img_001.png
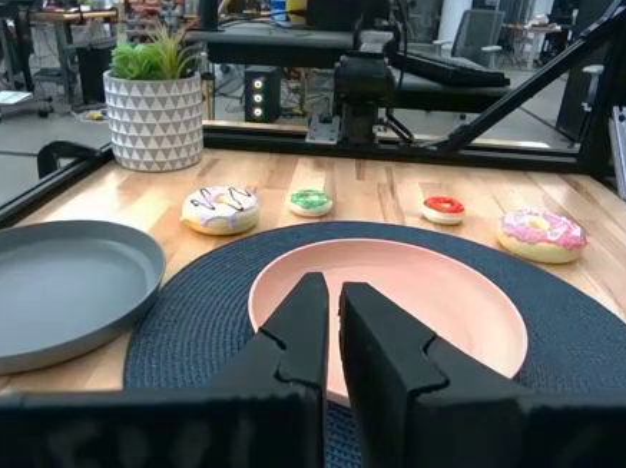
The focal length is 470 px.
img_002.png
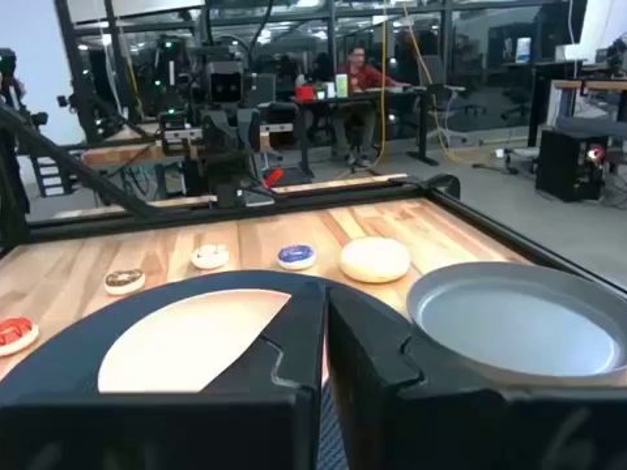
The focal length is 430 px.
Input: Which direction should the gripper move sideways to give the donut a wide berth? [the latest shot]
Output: Right.
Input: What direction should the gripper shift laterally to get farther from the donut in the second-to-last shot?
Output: Left.
